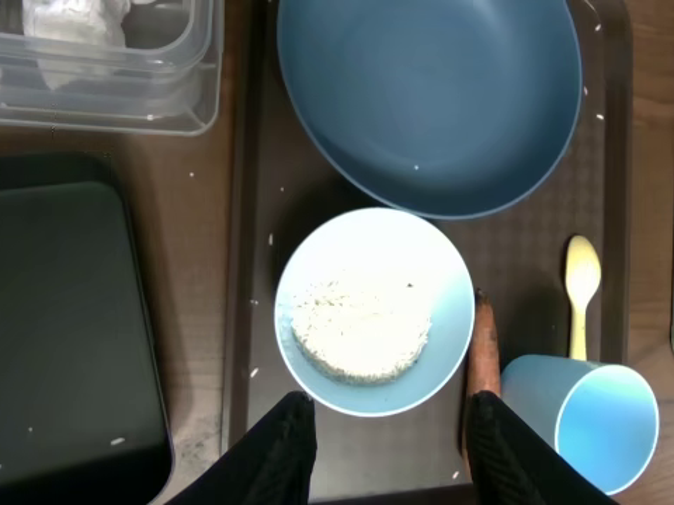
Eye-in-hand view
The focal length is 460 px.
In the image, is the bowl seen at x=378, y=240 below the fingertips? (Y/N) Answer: N
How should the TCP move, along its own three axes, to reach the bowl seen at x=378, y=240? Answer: left by 0.5 centimeters, down by 4.9 centimeters and forward by 19.5 centimeters
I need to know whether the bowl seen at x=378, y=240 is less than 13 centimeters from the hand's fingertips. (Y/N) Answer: N
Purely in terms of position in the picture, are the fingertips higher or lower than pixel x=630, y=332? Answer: lower
